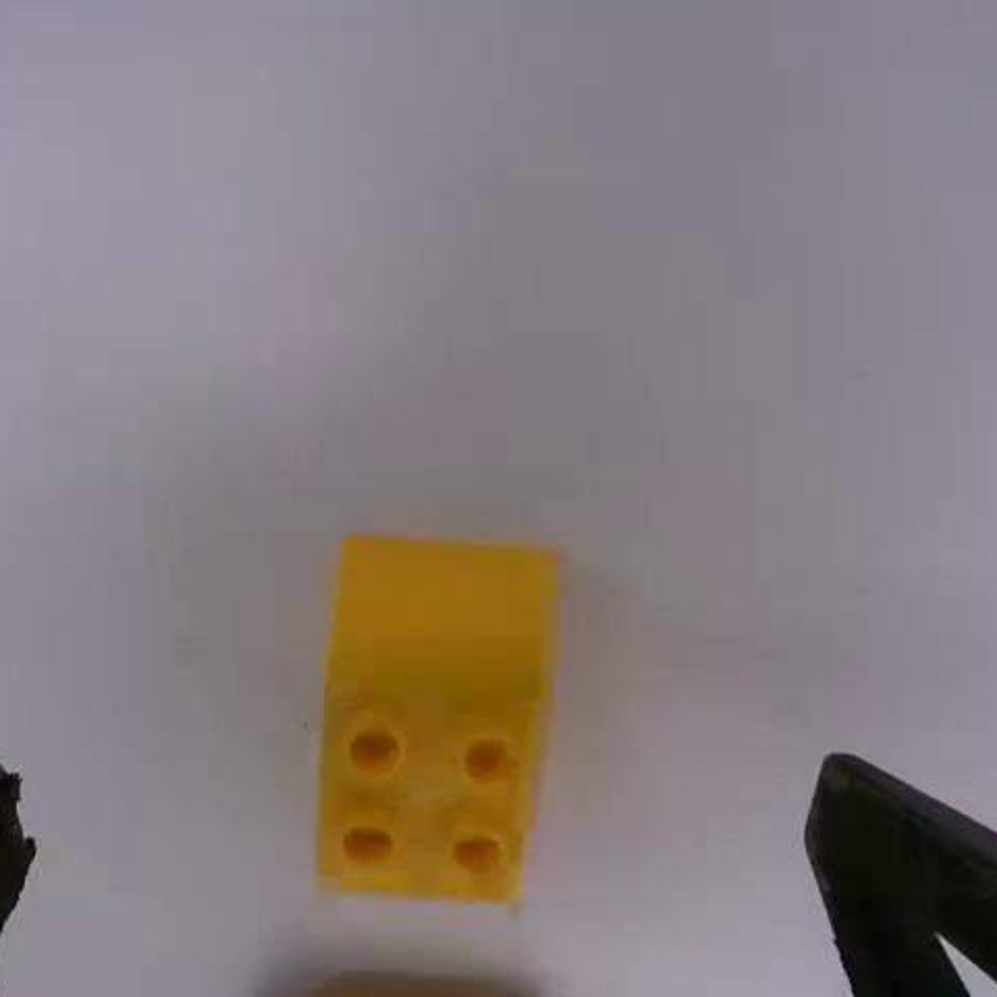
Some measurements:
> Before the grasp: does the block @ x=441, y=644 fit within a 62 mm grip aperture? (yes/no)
yes
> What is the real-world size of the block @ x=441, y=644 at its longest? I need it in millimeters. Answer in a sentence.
I'd put the block @ x=441, y=644 at 51 mm.
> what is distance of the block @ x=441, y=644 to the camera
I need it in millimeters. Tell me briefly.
Roughly 108 mm from the viewpoint.
